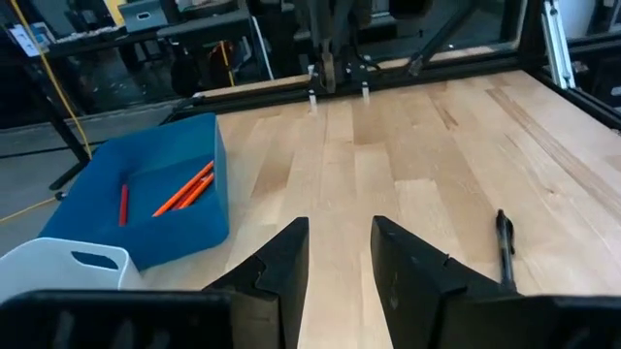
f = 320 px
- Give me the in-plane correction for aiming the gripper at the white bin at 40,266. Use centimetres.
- Left 26.9 cm, down 12.4 cm.
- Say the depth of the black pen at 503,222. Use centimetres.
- 29.8 cm.
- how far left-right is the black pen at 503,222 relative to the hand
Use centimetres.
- Right 17.1 cm.
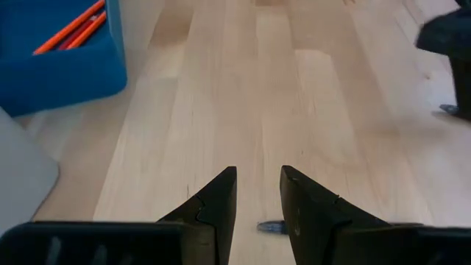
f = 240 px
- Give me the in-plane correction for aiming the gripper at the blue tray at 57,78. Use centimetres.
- Left 17.8 cm, up 3.0 cm.
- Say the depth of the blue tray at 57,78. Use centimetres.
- 21.9 cm.
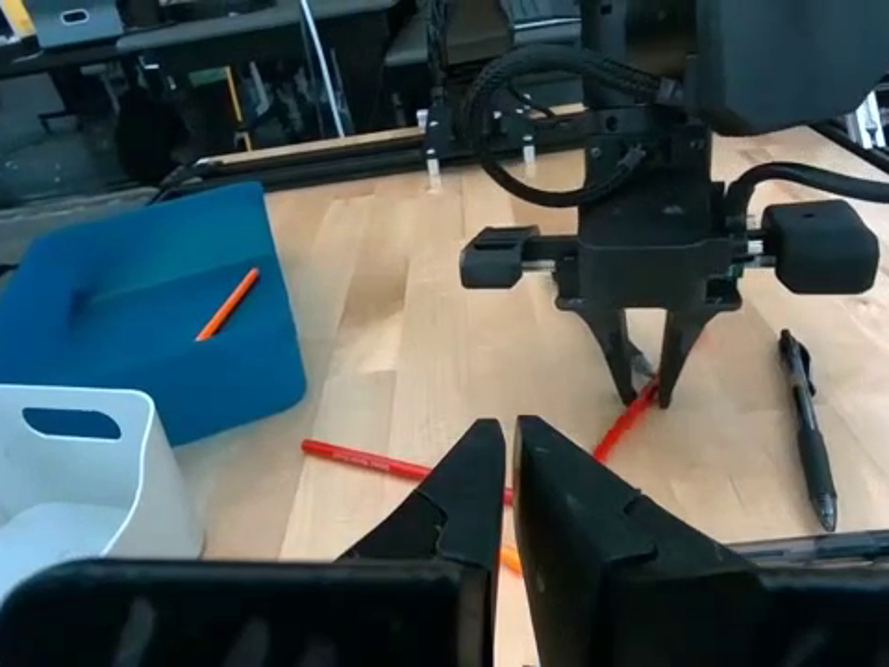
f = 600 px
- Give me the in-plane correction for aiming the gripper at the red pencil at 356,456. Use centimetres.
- Left 6.3 cm, down 11.4 cm.
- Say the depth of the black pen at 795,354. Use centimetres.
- 33.3 cm.
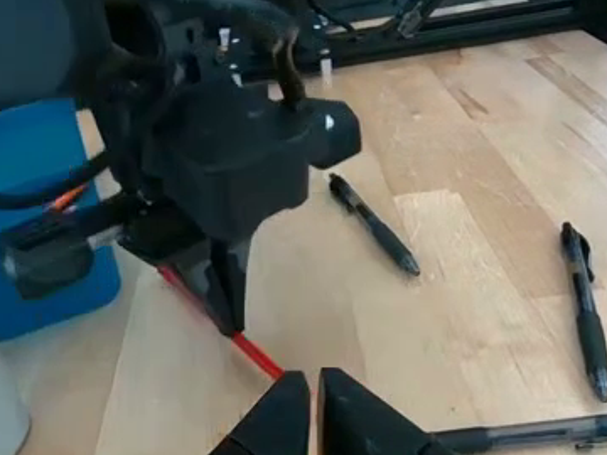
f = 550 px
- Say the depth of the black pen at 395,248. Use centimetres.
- 35.0 cm.
